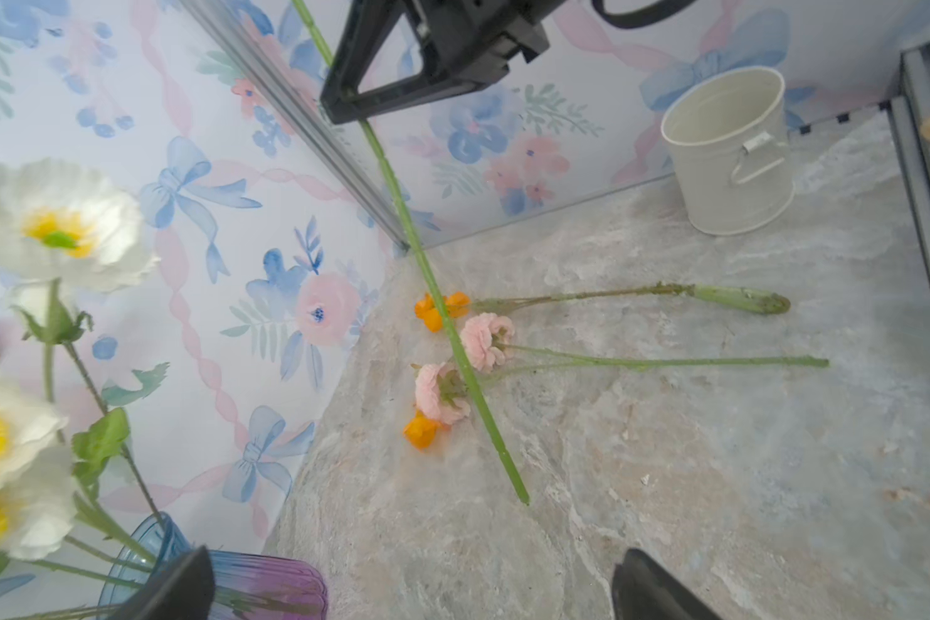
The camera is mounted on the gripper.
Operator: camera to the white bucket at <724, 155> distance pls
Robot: 38.0 cm.
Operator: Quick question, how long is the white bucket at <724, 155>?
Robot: 14.4 cm.
